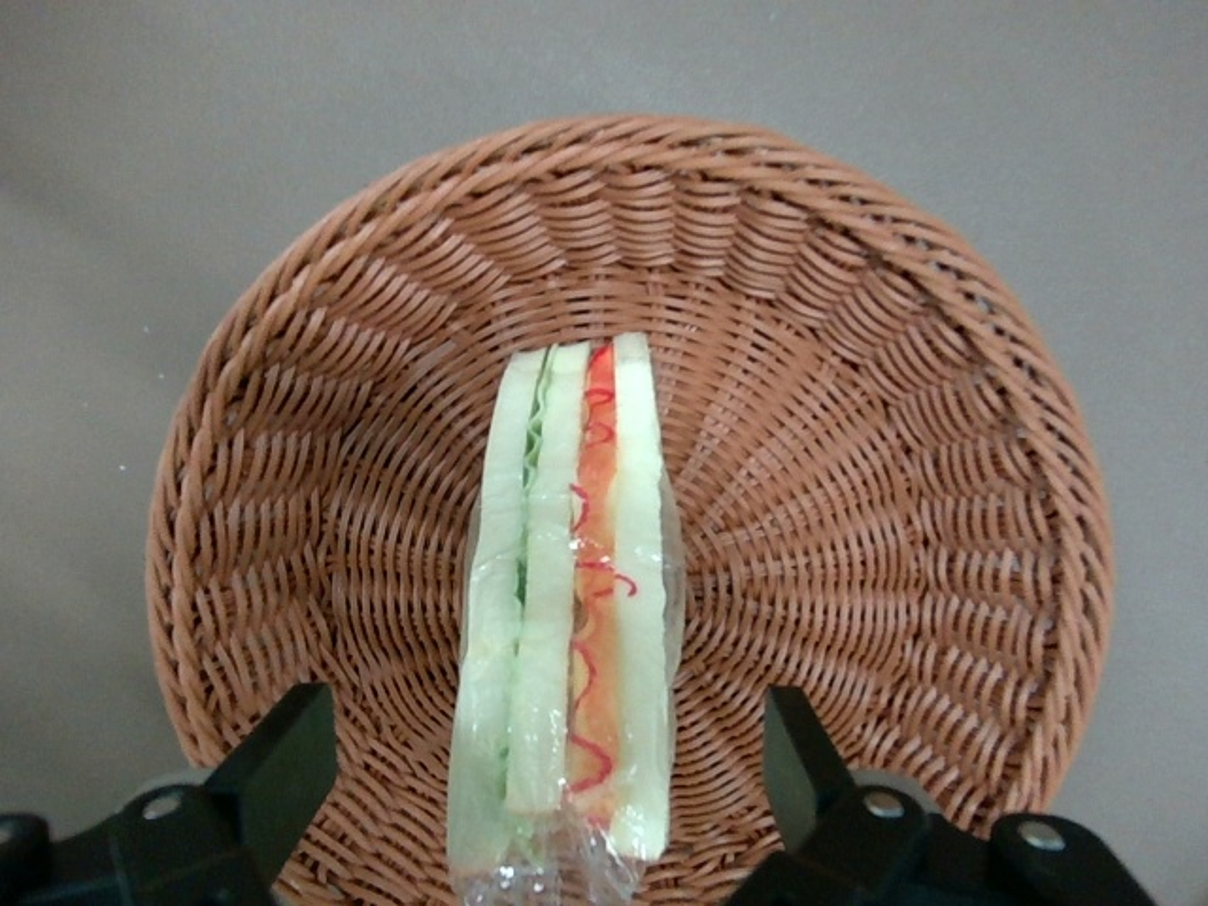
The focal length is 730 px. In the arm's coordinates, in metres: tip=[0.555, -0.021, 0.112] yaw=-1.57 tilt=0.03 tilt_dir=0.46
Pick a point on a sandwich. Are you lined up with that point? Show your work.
Sandwich: pixel (572, 623)
Spot straight below the gripper: (554, 697)
Error right in the image: about 0.003 m
Error up in the image: about 0.013 m
Image right, in the arm's axes = (cos(yaw), sin(yaw)) = (cos(-1.57), sin(-1.57)) = (0.001, -1.000)
Image up, in the arm's axes = (-sin(yaw), cos(yaw)) = (1.000, 0.001)
Move = error right * image right + error up * image up = 0.003 * (0.001, -1.000) + 0.013 * (1.000, 0.001) = (0.013, -0.003) m
New position = tip + move = (0.555, -0.021) + (0.013, -0.003) = (0.568, -0.024) m
Distance to move = sqrt(0.013^2 + (-0.003)^2) = 0.013 m
Lined up (within 0.02 m)? 0.013 < 0.02, so yes
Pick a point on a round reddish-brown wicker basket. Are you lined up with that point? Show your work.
Round reddish-brown wicker basket: pixel (888, 435)
Spot straight below the gripper: (554, 697)
Error right in the image: about 0.109 m
Error up in the image: about 0.048 m
Image right, in the arm's axes = (cos(yaw), sin(yaw)) = (cos(-1.57), sin(-1.57)) = (0.001, -1.000)
Image up, in the arm's axes = (-sin(yaw), cos(yaw)) = (1.000, 0.001)
Move = error right * image right + error up * image up = 0.109 * (0.001, -1.000) + 0.048 * (1.000, 0.001) = (0.048, -0.109) m
New position = tip + move = (0.555, -0.021) + (0.048, -0.109) = (0.603, -0.130) m
Distance to move = sqrt(0.048^2 + (-0.109)^2) = 0.119 m
Lined up (within 0.02 m)? 0.119 >= 0.02, so no
